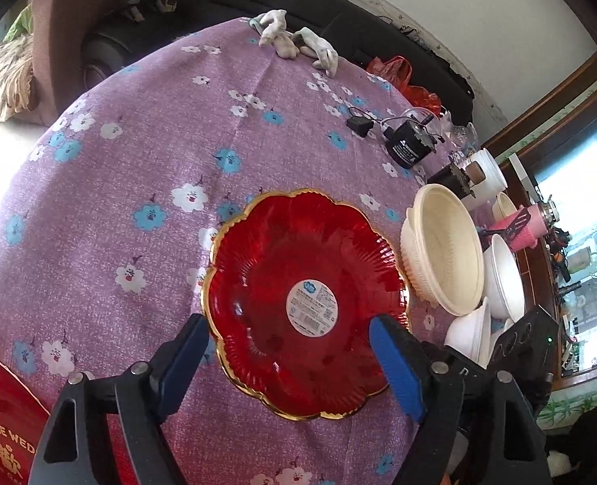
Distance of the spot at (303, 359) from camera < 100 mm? No
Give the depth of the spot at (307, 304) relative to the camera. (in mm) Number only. 178
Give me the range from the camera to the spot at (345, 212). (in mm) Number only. 195
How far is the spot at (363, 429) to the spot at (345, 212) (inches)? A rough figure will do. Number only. 7
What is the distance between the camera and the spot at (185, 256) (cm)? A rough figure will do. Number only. 15
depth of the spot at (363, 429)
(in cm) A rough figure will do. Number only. 16
